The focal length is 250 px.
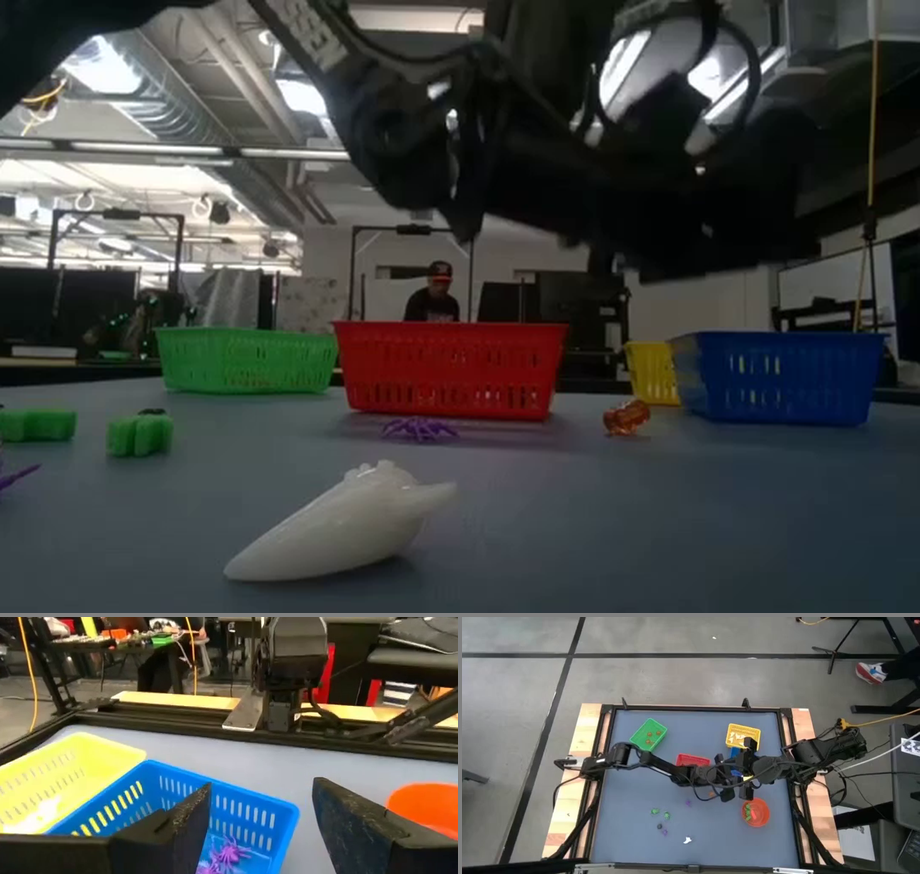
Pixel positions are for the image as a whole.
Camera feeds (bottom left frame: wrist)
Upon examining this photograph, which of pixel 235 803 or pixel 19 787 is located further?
pixel 19 787

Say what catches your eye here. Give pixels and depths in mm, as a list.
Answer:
- blue basket (240, 813): 205 mm

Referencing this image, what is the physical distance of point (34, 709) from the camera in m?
2.759

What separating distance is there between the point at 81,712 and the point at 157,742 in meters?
0.185

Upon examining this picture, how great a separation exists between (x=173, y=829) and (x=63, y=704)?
304.3cm

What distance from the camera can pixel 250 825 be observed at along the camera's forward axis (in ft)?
0.666

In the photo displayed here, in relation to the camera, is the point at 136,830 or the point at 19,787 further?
the point at 19,787

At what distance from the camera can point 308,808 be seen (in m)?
0.249

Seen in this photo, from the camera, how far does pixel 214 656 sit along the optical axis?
332.6 centimetres

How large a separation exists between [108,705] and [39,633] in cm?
179.8

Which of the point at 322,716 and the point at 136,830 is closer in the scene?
the point at 136,830

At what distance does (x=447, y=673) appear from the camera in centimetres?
49.9

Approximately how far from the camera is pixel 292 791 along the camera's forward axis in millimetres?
271

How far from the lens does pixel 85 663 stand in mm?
3417

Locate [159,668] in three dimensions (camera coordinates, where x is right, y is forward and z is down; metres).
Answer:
(-0.562, 1.995, -0.624)

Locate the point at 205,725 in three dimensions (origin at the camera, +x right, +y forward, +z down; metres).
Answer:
(-0.037, 0.383, -0.031)

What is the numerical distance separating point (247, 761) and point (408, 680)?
1.559 ft

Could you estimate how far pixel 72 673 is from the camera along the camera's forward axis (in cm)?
337.5
